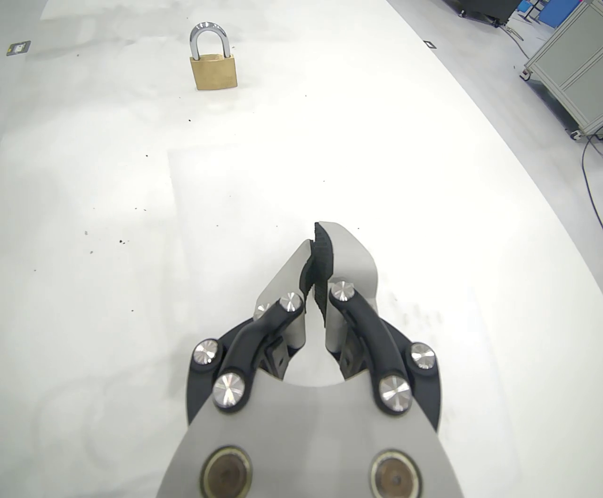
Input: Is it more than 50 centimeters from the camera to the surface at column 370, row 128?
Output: No
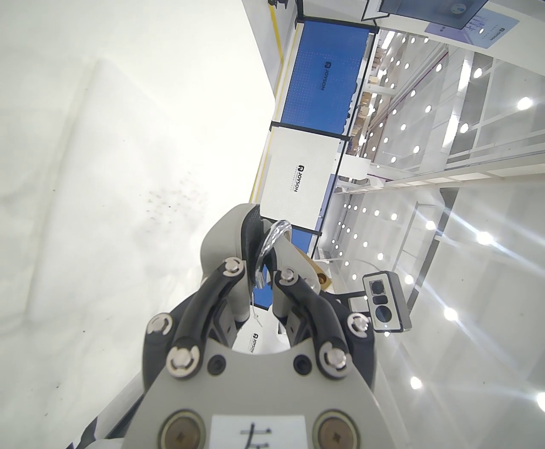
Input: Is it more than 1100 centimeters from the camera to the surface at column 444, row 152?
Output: No
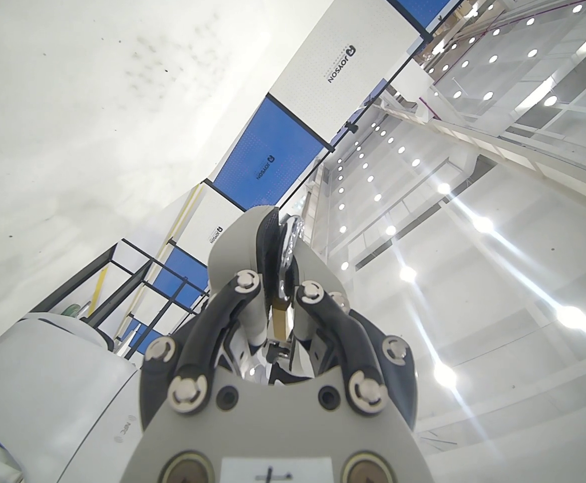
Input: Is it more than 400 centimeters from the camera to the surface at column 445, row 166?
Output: Yes
